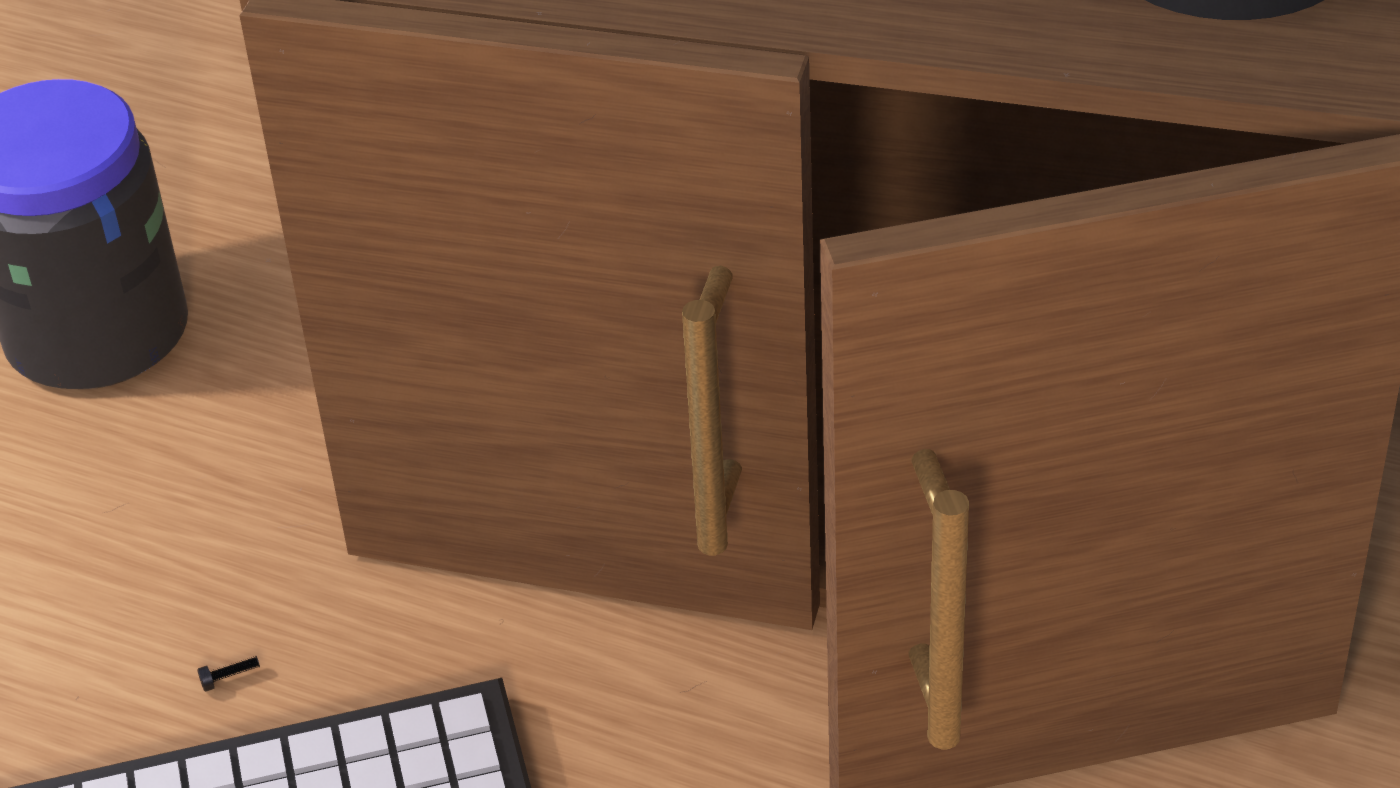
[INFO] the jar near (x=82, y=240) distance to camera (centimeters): 109.0
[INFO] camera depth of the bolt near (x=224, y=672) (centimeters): 102.5
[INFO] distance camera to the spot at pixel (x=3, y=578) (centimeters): 107.4
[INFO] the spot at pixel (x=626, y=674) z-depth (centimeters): 102.4
